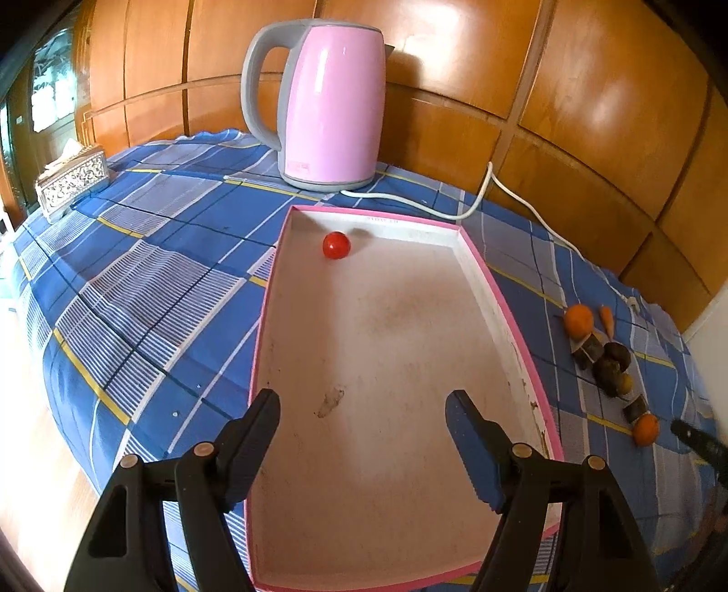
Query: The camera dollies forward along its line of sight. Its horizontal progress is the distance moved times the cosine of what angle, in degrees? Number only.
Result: 44
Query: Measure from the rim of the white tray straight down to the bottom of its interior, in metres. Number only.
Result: 0.024
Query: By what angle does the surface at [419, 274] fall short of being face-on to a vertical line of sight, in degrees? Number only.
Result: 1
